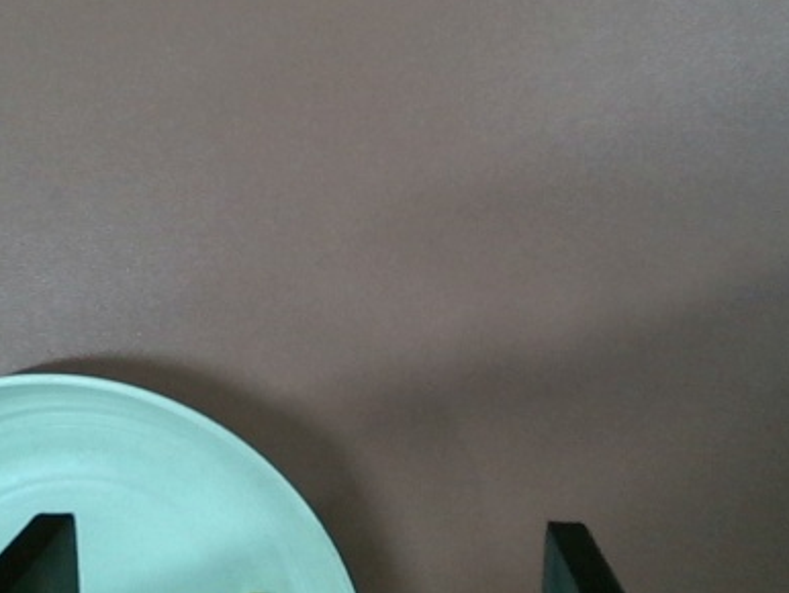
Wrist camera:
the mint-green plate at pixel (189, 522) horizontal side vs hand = Left
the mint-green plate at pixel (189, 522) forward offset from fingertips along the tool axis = 3.9 inches
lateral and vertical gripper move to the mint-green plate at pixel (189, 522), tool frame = Left by 1.9 inches, down by 1.4 inches
